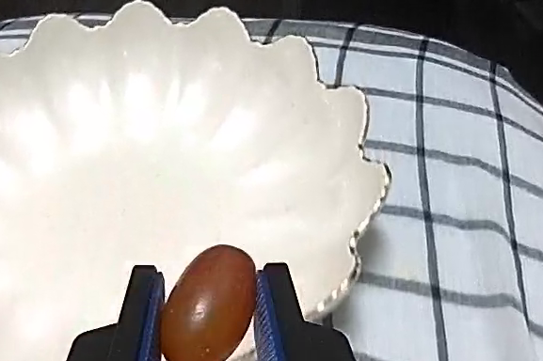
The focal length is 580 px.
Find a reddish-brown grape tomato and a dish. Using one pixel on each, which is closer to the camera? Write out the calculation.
Reddish-brown grape tomato: at (207, 315), depth ≈ 10.8 cm
Dish: at (87, 153), depth ≈ 38.5 cm
Comparison: 10.8 < 38.5
Closer to the camera: reddish-brown grape tomato
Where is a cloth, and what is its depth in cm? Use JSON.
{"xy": [484, 302], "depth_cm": 27.9}
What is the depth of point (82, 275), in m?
0.31
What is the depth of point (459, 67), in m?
0.44
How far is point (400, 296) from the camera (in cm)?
29.0
